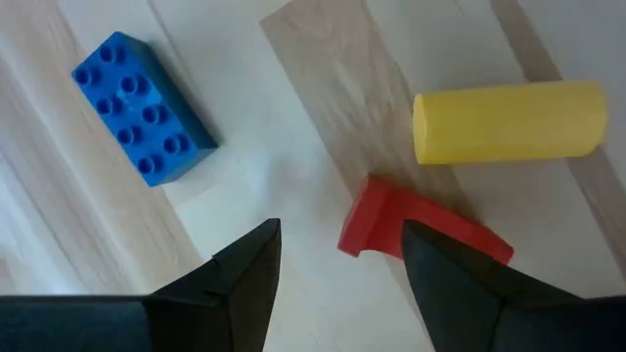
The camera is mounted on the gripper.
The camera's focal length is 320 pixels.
Operator: Suppose the red block near (389, 217) and the blue studded block near (144, 108) switched positions. On which side of the red block near (389, 217) would the blue studded block near (144, 108) then be, right or left?
Robot: Right
Operator: If the aim is to nudge the blue studded block near (144, 108) so it ends up further from the yellow cylinder block near (507, 121), should the gripper contact the blue studded block near (144, 108) on its left or right side from the camera's perspective?
Robot: Right
Operator: If objects are stored in an array ordered by image column, with index 0 at the left, which gets index 0: the yellow cylinder block near (507, 121) or the red block near (389, 217)?
Robot: The red block
